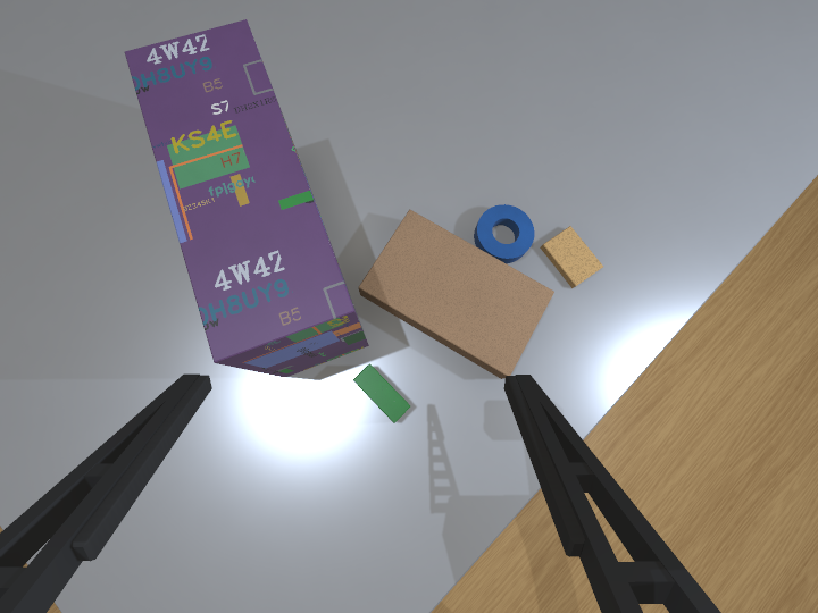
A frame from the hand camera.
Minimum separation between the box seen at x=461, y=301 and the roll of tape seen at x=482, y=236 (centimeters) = 0.8
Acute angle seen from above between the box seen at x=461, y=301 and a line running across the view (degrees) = 31
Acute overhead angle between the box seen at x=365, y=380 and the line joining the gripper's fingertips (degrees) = 45
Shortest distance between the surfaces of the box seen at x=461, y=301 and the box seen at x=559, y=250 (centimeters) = 3.6
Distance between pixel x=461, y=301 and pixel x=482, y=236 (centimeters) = 8.7
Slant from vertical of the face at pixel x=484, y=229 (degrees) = 89
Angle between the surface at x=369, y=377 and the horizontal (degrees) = 0
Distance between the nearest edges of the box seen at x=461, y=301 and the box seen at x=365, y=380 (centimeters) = 6.2
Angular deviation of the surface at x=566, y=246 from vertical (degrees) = 90
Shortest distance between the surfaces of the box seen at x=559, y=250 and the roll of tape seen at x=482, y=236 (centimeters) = 1.4
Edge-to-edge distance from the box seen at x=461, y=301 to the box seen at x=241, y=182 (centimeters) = 1.1
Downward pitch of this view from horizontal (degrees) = 77
